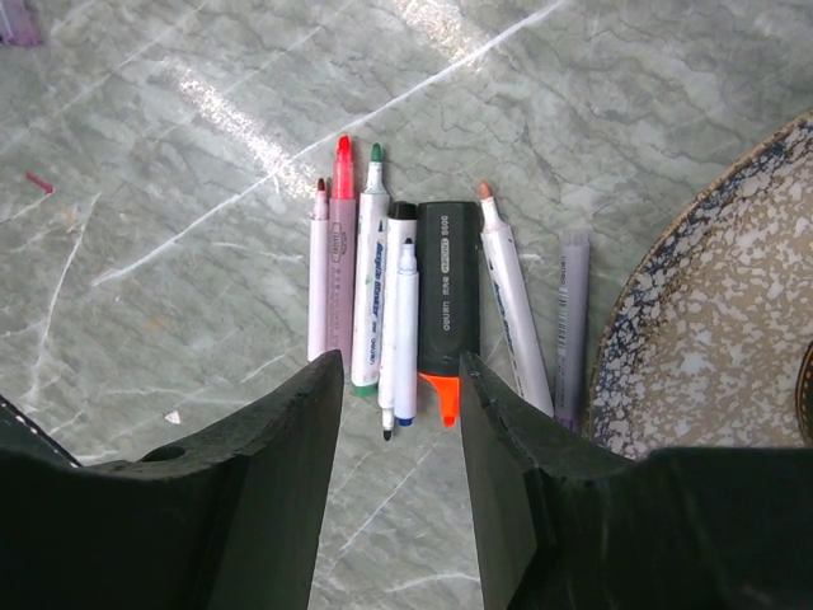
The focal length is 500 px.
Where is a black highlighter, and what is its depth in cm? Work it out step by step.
Location: (447, 223)
Endpoints: (449, 202), (449, 426)
Span in pixels = 426 - 202 = 224 px
Real span ~ 9.9 cm
Distance from the camera = focal length * real span / span in pixels = 500 * 9.9 / 224 = 22.1 cm
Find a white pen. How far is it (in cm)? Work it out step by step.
Location: (374, 202)
Endpoints: (363, 396), (377, 143)
Span in pixels = sqrt((377 - 363)**2 + (396 - 143)**2) = 253 px
Real span ~ 11.2 cm
Distance from the camera = focal length * real span / span in pixels = 500 * 11.2 / 253 = 22.1 cm
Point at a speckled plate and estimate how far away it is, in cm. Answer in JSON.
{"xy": [709, 331], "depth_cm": 19.4}
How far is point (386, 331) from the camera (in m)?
0.218
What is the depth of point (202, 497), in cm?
5.7
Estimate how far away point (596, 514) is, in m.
0.044
